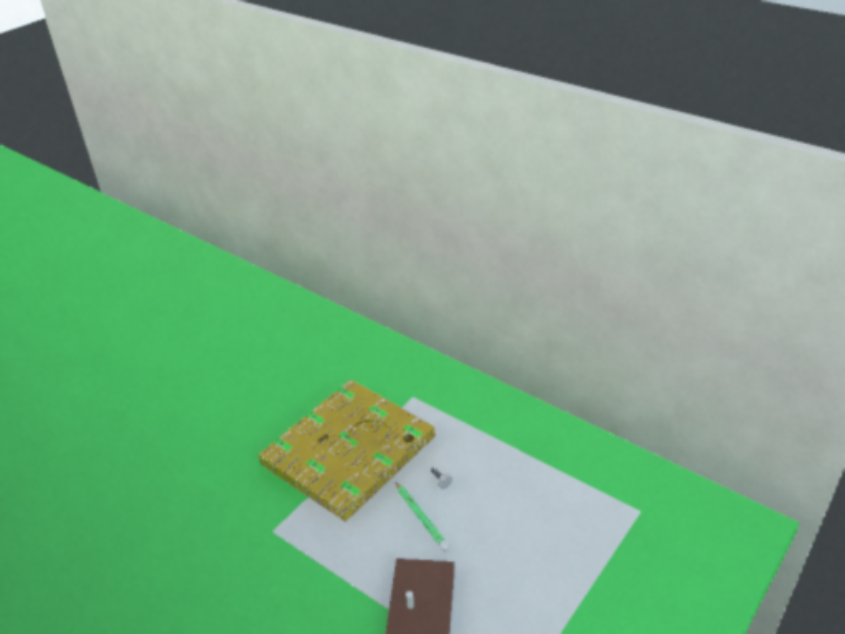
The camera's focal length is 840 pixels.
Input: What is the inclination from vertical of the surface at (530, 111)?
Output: Approx. 0°.
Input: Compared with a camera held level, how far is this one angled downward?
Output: Approx. 39°.
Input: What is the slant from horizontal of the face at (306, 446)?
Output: Approx. 0°.
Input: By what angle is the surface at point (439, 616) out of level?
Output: Approx. 0°.
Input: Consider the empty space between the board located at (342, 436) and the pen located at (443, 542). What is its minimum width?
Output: Approx. 10 mm.
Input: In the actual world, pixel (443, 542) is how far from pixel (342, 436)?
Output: Approx. 199 mm.
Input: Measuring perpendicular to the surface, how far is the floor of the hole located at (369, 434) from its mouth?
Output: Approx. 5 mm.
